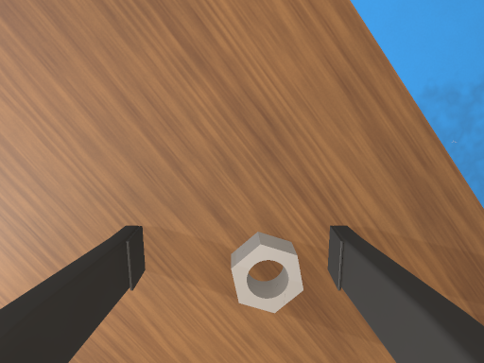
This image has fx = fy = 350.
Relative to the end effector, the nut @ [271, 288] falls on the right.
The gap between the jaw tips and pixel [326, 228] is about 5 cm.
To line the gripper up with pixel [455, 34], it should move 10 cm right and 10 cm up.
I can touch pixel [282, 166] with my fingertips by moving 2 cm right, 4 cm up and 1 cm forward.
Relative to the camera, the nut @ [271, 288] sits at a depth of 18 cm.
